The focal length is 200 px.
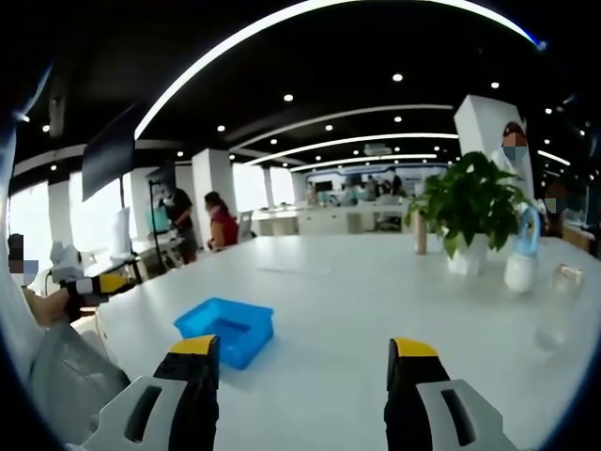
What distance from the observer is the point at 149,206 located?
64.49 inches

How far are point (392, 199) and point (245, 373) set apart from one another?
190.86 inches

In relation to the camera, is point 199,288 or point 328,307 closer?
point 328,307

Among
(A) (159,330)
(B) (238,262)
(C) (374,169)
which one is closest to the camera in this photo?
(A) (159,330)

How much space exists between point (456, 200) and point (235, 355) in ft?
1.809

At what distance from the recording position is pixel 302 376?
0.240m

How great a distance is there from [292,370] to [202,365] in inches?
9.17

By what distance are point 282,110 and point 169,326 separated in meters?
3.611

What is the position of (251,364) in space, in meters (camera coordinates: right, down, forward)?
(-0.083, 0.196, 0.270)

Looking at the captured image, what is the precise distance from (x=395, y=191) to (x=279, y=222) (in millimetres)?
3286

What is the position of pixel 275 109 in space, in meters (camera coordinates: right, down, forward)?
(-0.471, -2.314, 2.895)

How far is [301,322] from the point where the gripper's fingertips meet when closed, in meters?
0.273

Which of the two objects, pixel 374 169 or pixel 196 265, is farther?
pixel 374 169

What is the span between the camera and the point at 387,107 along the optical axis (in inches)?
108.58

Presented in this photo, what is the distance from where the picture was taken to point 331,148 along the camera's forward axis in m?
5.220

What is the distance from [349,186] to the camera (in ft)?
16.559

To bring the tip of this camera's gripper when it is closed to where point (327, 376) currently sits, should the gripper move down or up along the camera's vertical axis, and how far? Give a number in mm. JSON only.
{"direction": "down", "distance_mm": 129}

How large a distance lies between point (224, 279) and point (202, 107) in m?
3.079

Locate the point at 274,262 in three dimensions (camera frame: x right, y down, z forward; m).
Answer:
(-0.114, 0.085, 0.808)

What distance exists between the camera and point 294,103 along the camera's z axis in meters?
2.784

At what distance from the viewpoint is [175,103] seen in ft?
6.400

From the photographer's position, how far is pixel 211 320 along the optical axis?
1.271 feet

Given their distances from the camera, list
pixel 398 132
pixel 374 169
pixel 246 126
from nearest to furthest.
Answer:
pixel 246 126 → pixel 398 132 → pixel 374 169

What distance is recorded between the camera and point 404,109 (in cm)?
282.6

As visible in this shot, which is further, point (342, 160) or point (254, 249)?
point (342, 160)

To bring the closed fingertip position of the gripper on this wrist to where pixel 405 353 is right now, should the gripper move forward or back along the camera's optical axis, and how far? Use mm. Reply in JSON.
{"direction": "back", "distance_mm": 50}

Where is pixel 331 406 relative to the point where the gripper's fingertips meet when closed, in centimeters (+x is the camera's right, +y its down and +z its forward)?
(3.2, 14.0, 5.5)
